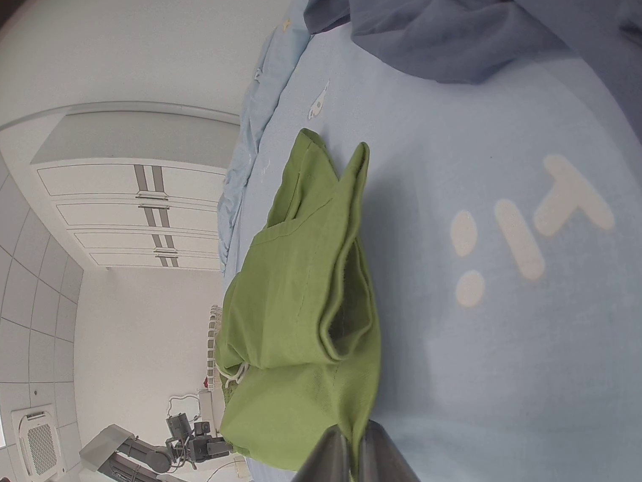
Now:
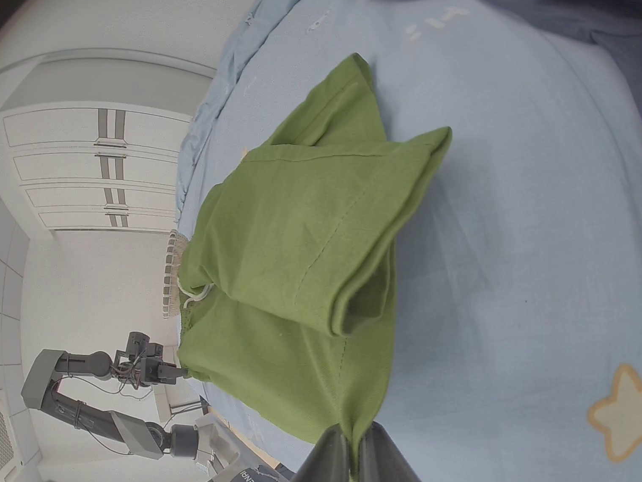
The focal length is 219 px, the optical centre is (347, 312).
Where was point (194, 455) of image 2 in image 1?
out of view
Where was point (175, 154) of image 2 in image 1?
[216, 205]
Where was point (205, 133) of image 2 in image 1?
[237, 199]
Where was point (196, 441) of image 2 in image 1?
out of view
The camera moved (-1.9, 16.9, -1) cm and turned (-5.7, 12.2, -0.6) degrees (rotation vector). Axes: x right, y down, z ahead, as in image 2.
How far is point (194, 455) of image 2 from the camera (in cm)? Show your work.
Match in image 1: out of view, so can't triangulate
Depth by eye ≈ 39.9 cm
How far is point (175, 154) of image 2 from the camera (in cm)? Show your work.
Match in image 1: (216, 205)
Lens distortion: too large to triangulate
Depth by eye ≈ 106.0 cm
